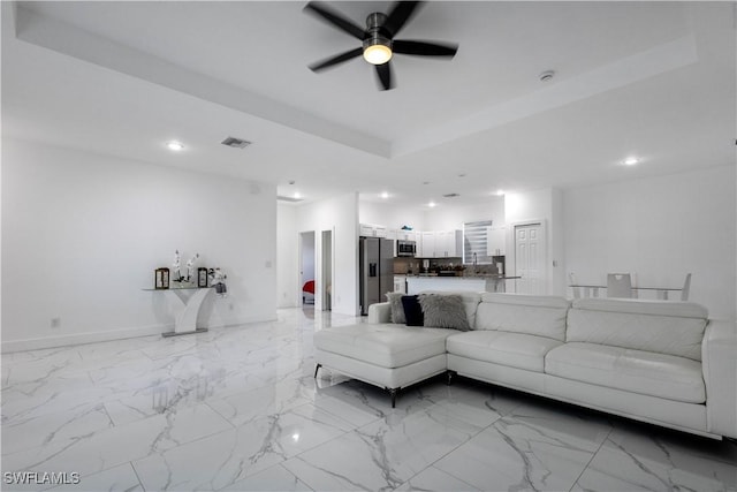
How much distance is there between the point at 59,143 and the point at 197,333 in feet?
10.5

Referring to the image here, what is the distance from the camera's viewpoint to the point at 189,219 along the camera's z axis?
6.03 m

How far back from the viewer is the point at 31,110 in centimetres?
369

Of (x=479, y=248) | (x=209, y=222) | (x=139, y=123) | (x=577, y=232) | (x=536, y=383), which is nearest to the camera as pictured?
(x=536, y=383)

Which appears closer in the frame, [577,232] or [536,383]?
[536,383]

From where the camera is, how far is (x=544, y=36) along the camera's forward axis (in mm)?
2762

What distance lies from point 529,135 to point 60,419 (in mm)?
5124

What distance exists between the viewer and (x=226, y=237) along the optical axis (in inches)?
254

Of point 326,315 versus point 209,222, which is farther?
point 326,315

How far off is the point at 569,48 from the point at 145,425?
4.29 metres

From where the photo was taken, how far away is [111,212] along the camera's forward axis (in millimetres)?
5277

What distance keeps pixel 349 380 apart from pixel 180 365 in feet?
6.41

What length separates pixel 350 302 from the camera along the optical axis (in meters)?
7.82

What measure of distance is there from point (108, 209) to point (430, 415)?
5.29 m

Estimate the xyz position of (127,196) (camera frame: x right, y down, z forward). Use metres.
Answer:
(-3.63, -0.75, 5.42)

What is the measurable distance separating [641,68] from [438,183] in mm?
4010

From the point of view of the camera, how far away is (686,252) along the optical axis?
613 cm

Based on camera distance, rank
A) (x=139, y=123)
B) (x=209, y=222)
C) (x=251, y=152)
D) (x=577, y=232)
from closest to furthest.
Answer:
(x=139, y=123) < (x=251, y=152) < (x=209, y=222) < (x=577, y=232)

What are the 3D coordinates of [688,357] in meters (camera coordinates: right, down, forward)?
(2.27, 0.79, 2.55)

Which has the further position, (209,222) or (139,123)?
(209,222)

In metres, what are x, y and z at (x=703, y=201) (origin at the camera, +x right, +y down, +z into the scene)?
(5.57, -0.75, 6.00)

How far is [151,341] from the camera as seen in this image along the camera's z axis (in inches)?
203

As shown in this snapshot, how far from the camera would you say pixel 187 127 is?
409 centimetres
